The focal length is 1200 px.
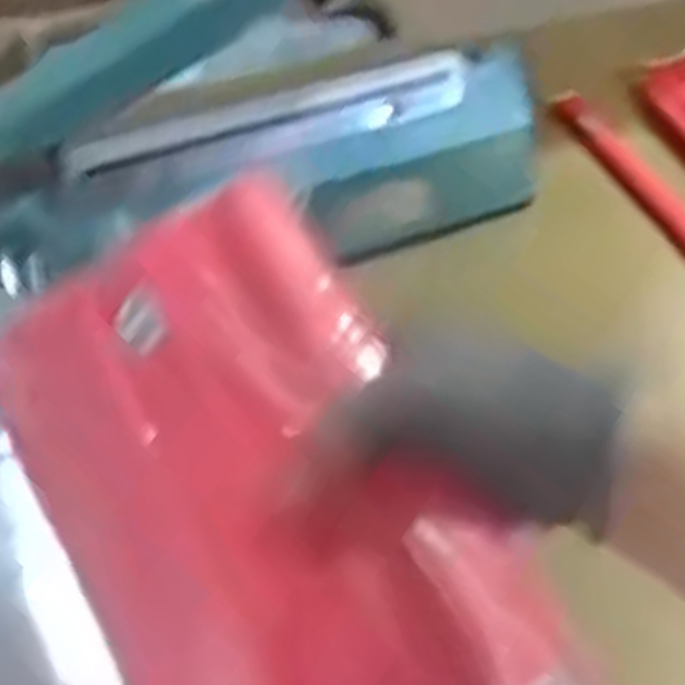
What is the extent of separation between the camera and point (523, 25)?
2.750ft

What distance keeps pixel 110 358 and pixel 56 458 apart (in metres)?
0.039

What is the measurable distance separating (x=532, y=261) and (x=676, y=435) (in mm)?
305

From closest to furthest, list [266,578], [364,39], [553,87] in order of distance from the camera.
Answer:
[266,578] < [364,39] < [553,87]

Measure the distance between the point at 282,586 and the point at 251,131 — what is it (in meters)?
0.301

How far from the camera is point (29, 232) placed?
1.967ft

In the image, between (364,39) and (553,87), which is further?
(553,87)

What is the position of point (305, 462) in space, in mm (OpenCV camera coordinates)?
(-12, 39, 389)

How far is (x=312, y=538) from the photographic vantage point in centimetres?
38.6

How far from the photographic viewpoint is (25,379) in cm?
43.3

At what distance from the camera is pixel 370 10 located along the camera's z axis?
708 mm

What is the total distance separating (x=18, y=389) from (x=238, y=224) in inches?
3.82

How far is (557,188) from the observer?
68.6cm

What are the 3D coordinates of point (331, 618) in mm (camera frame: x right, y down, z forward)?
(-3, 88, 382)

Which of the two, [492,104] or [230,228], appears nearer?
[230,228]

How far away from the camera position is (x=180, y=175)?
617mm

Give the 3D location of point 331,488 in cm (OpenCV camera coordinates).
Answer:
(-0.3, 4.7, 38.8)

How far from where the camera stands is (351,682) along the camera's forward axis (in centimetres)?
37.9

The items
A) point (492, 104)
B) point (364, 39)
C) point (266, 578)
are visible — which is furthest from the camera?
point (364, 39)

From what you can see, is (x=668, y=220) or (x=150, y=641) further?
(x=668, y=220)

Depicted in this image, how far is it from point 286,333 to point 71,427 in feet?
0.261

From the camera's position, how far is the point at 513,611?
37.7 centimetres

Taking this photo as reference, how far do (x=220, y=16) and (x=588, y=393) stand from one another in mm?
307
